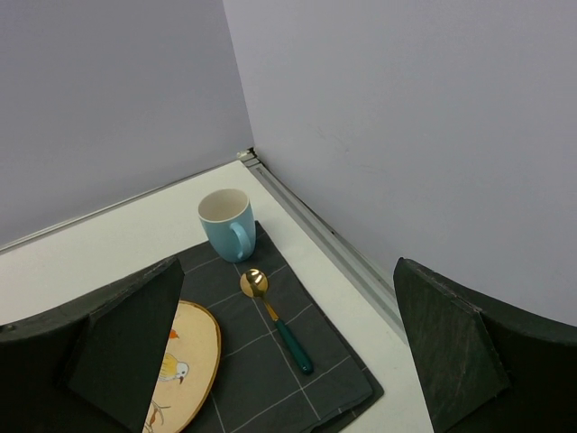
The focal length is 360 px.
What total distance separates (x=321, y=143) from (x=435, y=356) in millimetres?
489

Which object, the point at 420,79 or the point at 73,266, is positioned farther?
the point at 73,266

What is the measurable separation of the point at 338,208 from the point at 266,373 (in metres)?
0.29

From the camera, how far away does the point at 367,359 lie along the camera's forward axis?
0.43m

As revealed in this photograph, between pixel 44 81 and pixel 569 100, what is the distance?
28.68 inches

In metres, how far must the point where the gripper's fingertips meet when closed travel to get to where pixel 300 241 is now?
0.45

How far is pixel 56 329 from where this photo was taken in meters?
0.07

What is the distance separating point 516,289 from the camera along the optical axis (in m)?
0.34

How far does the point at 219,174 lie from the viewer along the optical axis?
2.615ft

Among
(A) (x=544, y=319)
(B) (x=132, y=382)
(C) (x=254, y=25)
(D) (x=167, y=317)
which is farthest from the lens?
(C) (x=254, y=25)

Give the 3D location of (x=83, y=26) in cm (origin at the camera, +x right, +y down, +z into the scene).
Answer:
(-34.0, -31.7, 59.1)

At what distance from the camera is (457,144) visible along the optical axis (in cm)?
33.4

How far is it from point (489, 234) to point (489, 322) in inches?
12.17

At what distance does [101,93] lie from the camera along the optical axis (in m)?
0.66

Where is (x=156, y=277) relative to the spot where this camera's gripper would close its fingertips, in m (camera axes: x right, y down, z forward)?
(-0.045, 0.001, -0.026)

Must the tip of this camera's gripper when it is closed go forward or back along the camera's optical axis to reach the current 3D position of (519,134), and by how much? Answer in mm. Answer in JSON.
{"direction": "forward", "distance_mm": 128}

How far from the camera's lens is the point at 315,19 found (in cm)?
44.6

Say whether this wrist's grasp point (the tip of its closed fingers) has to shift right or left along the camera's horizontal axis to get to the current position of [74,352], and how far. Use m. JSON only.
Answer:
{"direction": "left", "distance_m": 0.046}

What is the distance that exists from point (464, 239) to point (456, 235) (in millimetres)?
10

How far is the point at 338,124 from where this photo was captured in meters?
0.50

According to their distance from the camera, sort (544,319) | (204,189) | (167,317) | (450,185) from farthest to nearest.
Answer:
(204,189), (450,185), (167,317), (544,319)

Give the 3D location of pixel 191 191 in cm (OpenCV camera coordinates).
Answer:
(-20.1, -5.0, 76.1)

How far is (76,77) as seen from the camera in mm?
626

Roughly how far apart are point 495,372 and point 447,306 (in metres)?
0.02

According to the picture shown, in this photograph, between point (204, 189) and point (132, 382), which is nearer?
point (132, 382)

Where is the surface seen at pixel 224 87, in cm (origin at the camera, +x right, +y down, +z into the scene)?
(-13.0, -27.3, 76.1)

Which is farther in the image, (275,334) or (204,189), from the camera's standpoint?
(204,189)
